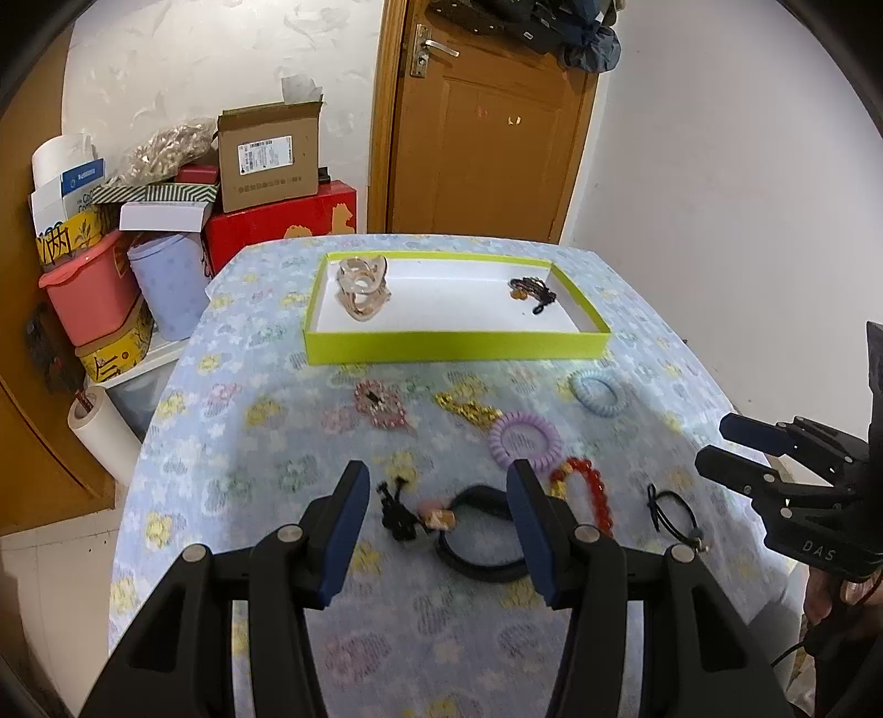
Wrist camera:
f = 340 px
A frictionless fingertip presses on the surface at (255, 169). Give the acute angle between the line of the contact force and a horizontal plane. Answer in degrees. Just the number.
1
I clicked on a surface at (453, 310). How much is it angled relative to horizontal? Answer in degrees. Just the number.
1
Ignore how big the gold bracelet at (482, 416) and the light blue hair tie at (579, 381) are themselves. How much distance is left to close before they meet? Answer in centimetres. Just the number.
7.5
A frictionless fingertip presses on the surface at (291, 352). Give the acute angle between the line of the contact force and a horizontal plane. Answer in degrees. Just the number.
90
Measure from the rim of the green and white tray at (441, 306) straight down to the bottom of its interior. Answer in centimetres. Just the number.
2.9
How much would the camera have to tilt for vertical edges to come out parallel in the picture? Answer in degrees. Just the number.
41
